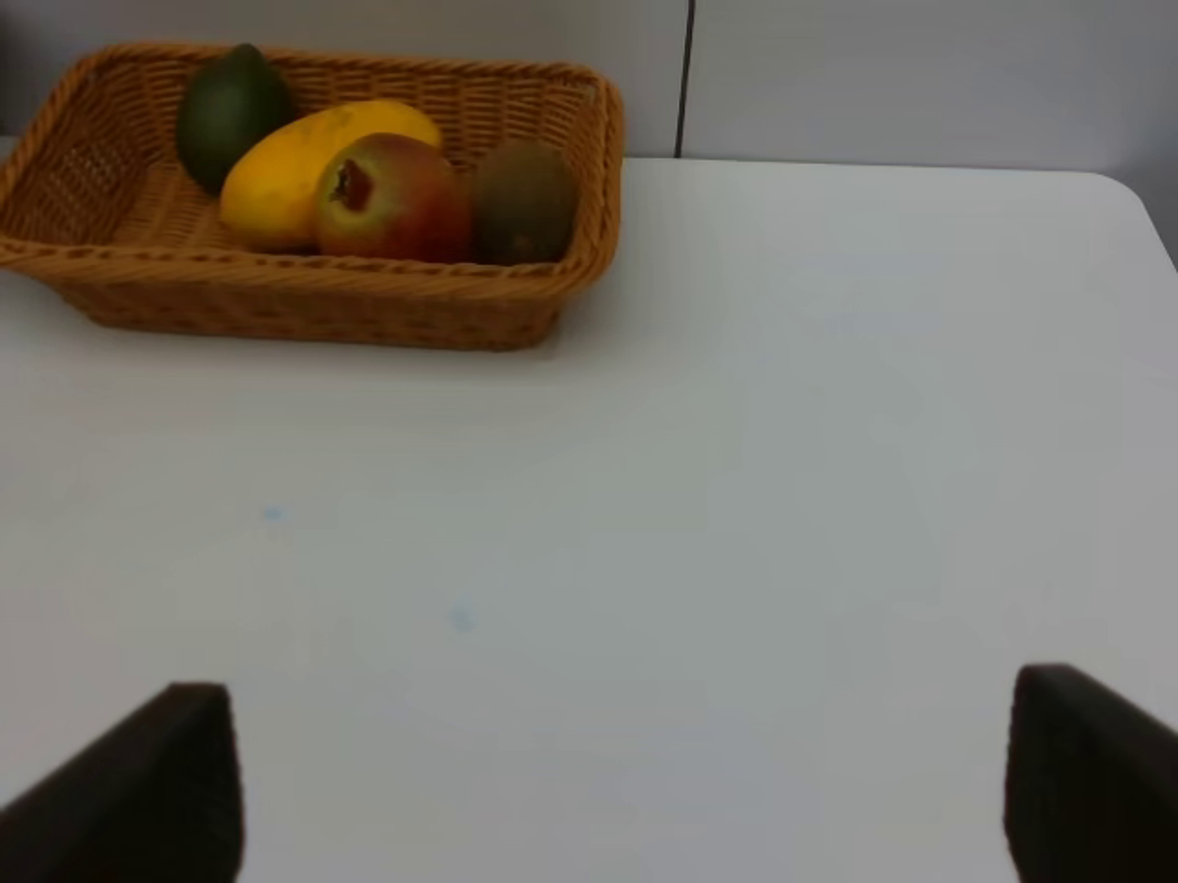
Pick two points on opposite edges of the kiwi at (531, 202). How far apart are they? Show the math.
True span ≈ 5.3 cm
Edges: (473, 202), (577, 202)
Apparent span = 577 - 473 = 104 px
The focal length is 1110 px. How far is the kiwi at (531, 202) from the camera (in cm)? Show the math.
Depth = focal length * true span / apparent span = 1110 * 5.3 / 104 = 56.6 cm
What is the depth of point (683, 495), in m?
0.496
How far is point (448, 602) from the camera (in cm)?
45.4
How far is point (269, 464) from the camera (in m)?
0.503
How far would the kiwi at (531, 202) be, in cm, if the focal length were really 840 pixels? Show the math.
Depth = focal length * true span / apparent span = 840 * 5.3 / 104 = 42.8 cm
